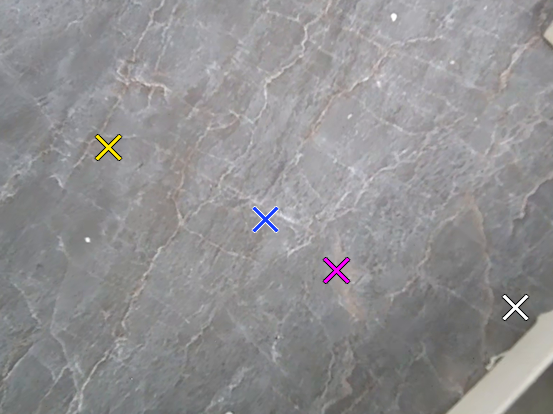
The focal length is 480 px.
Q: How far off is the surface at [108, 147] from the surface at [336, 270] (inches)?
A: about 3.6 inches
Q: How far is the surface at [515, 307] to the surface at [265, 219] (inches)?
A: about 3.4 inches
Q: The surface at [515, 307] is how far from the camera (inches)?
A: about 6.1 inches
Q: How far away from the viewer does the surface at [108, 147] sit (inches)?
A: about 6.9 inches
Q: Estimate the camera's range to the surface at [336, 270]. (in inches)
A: about 6.3 inches
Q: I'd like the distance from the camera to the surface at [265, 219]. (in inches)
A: about 6.5 inches
